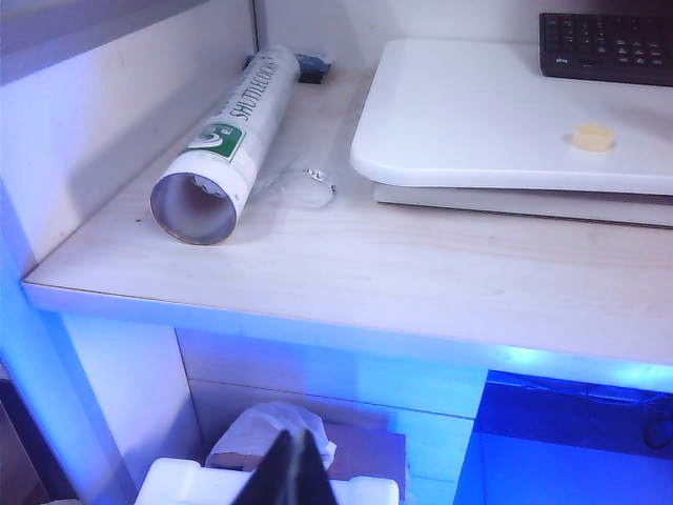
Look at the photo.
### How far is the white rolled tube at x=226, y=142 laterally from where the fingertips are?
left by 9.7 cm

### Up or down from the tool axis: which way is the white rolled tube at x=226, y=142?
down

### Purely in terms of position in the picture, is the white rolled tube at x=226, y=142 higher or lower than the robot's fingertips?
higher

